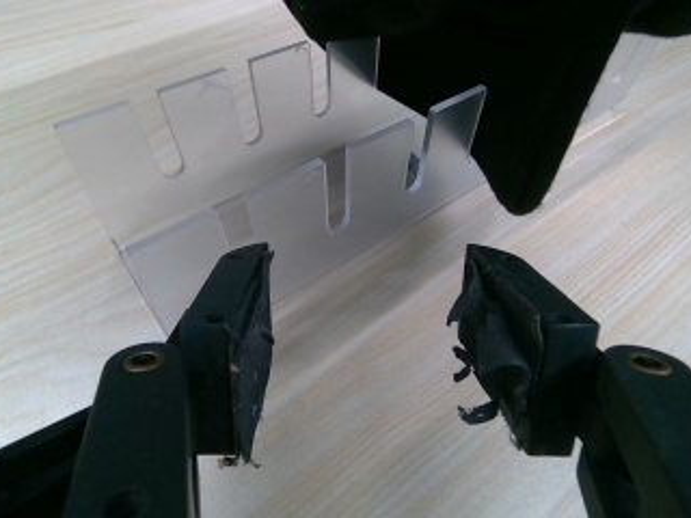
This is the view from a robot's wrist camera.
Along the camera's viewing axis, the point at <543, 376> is 8 cm out.
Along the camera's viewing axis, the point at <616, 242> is 23 cm out.
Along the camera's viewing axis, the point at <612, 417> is 7 cm out.
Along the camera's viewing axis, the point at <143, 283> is 14 cm out.
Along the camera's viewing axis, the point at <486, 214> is 24 cm out.
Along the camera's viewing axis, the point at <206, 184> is 21 cm out.
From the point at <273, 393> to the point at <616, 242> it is 18 cm.
